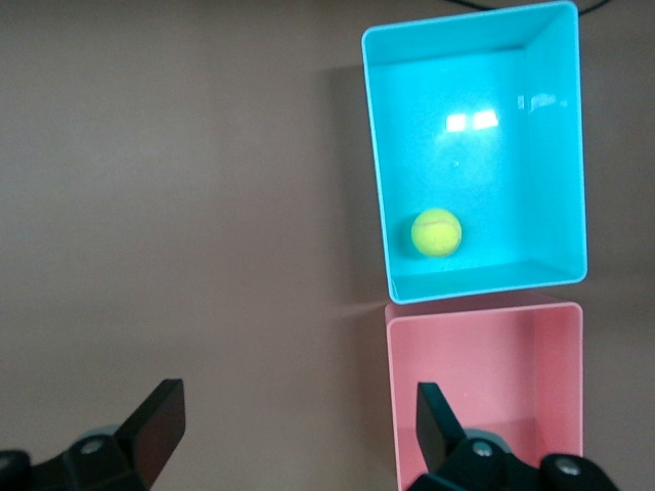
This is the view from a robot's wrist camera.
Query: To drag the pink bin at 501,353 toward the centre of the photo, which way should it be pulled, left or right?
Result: Left
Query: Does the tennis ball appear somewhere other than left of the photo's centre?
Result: Yes
